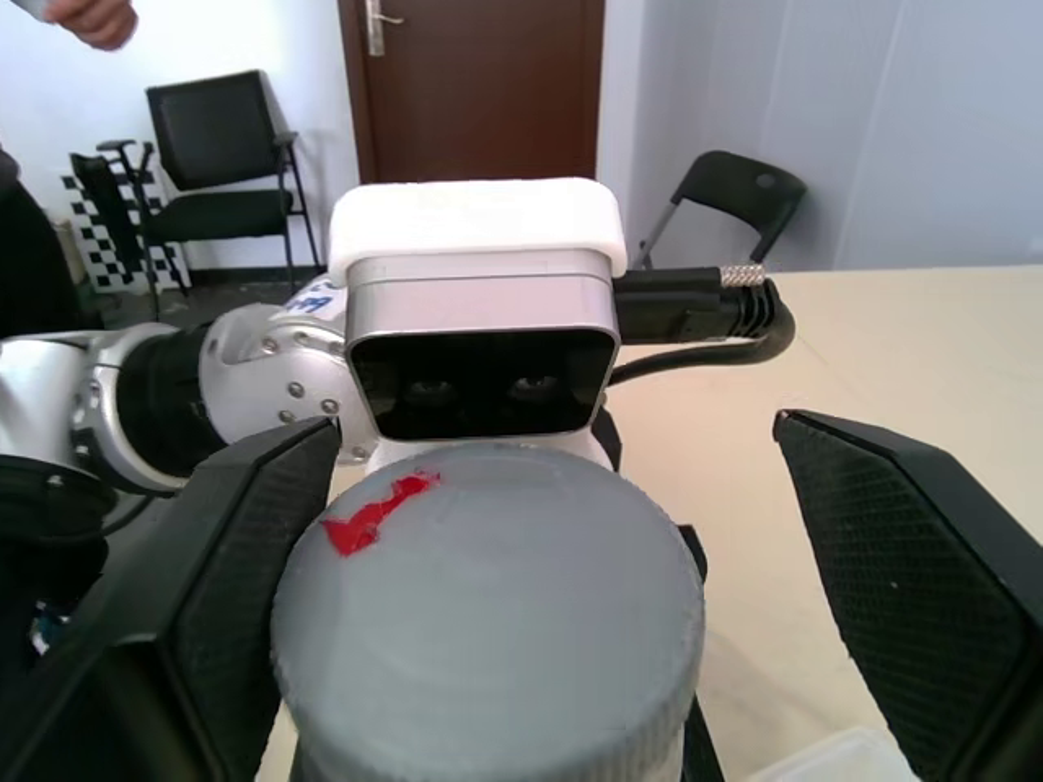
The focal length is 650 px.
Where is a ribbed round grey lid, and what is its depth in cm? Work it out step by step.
Pixel: (486, 618)
Edge pixels: (274, 613), (703, 613)
Span in the image = 703 − 274 = 429 px
True span ≈ 4.8 cm
Distance from the camera = focal length × true span / span in the image = 650 × 4.8 / 429 = 7.3 cm
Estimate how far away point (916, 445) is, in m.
0.077
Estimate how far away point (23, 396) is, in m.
0.231
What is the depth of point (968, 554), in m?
0.061
